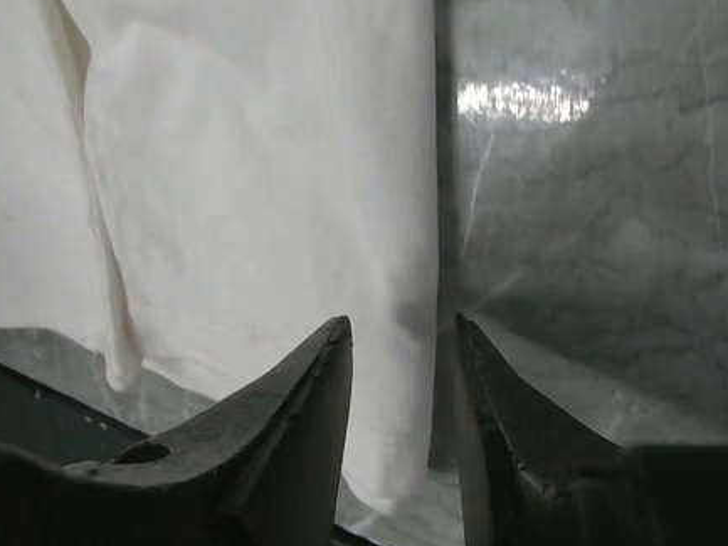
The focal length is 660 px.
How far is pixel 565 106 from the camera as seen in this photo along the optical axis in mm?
122

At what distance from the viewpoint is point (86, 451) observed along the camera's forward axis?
339 mm

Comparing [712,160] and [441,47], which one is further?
[441,47]

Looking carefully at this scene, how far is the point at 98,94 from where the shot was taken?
0.202 meters

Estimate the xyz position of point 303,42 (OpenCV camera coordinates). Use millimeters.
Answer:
(-13, -52, 148)

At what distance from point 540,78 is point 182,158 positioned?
0.362 ft

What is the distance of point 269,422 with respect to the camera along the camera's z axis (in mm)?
91

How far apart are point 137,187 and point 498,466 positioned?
0.165m

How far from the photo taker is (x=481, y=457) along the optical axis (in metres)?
0.087

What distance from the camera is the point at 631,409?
0.472ft

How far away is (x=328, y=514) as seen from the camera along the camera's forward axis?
0.423 ft

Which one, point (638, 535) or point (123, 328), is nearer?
point (638, 535)

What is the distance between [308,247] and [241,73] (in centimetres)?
4.7

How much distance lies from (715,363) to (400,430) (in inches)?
3.24

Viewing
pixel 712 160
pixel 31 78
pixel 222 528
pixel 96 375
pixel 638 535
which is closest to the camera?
pixel 638 535

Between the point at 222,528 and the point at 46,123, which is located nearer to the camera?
the point at 222,528

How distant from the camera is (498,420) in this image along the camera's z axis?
89 mm

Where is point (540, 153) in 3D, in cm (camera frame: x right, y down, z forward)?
(3.5, -2.4, 12.9)

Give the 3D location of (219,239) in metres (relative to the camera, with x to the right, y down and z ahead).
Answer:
(-0.042, -0.010, 0.196)

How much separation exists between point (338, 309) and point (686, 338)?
0.288ft

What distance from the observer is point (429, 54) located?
0.130m

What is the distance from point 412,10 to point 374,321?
77mm

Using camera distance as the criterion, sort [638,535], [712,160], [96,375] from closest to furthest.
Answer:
[638,535]
[712,160]
[96,375]
